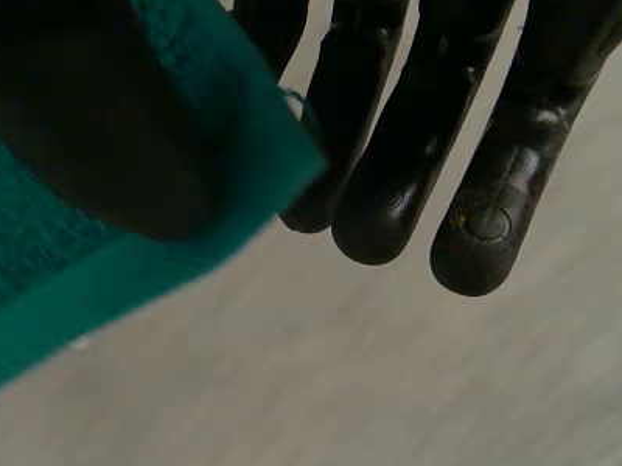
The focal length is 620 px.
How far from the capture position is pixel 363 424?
577mm

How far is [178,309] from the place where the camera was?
561mm

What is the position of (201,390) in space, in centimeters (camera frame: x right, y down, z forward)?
(-10.4, 14.9, 56.6)

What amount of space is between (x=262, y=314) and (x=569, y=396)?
0.305 metres

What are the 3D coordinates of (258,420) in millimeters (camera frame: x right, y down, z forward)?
(-50, 179, 571)

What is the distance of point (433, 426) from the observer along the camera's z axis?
581 mm

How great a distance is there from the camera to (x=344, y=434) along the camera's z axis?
0.577m

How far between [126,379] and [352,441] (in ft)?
0.731

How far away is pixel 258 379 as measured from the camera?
0.568 meters

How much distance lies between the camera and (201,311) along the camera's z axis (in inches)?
22.10

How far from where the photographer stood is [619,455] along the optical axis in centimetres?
59.3

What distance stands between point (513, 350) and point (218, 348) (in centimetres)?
27.8

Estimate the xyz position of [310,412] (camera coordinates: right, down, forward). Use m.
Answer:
(-0.001, 0.171, 0.574)

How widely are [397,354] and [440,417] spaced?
7.6 centimetres

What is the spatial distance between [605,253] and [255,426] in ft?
1.193

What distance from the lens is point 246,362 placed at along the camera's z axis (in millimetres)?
566

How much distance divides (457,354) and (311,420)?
0.496 feet

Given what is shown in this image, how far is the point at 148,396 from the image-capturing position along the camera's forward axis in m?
0.565
